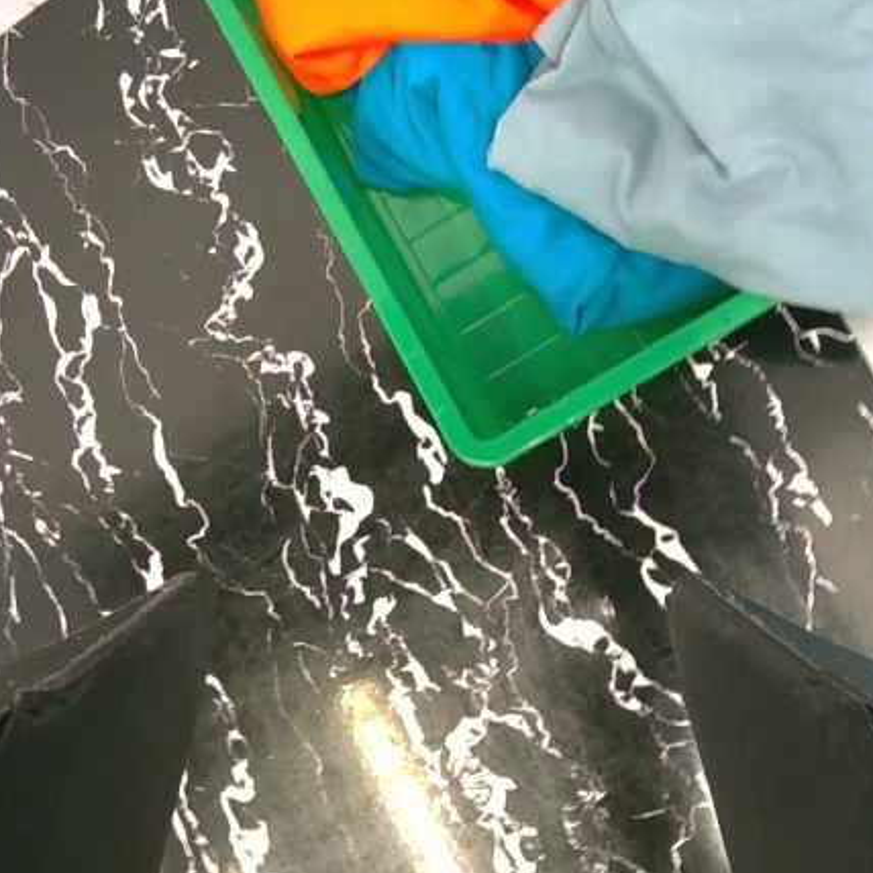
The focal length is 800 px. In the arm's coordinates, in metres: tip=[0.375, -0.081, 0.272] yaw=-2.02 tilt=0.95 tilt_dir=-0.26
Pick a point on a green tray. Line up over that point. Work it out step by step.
Green tray: at (506, 380)
Spot straight below the gripper: (572, 554)
Error right in the image ~ -0.031 m
Error up in the image ~ 0.087 m
Image right, in the arm's axes = (cos(yaw), sin(yaw)) = (cos(-2.02), sin(-2.02)) = (-0.434, -0.901)
Image up, in the arm's axes = (-sin(yaw), cos(yaw)) = (0.901, -0.434)
Move = error right * image right + error up * image up = -0.031 * (-0.434, -0.901) + 0.087 * (0.901, -0.434) = (0.092, -0.010) m
Goal = tip + move = (0.375, -0.081) + (0.092, -0.010) = (0.467, -0.091) m
Length of the move = sqrt(0.092**2 + (-0.010)**2) = 0.093 m
Lined up before the move (within 0.02 m)? 0.093 >= 0.02, so no
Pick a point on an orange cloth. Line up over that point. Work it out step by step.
Orange cloth: at (329, 37)
Spot straight below the gripper: (572, 554)
Error right in the image ~ -0.102 m
Error up in the image ~ 0.241 m
Image right, in the arm's axes = (cos(yaw), sin(yaw)) = (cos(-2.02), sin(-2.02)) = (-0.434, -0.901)
Image up, in the arm's axes = (-sin(yaw), cos(yaw)) = (0.901, -0.434)
Move = error right * image right + error up * image up = -0.102 * (-0.434, -0.901) + 0.241 * (0.901, -0.434) = (0.261, -0.013) m
Goal = tip + move = (0.375, -0.081) + (0.261, -0.013) = (0.636, -0.094) m
Length of the move = sqrt(0.261**2 + (-0.013)**2) = 0.261 m
Lined up before the move (within 0.02 m)? 0.261 >= 0.02, so no
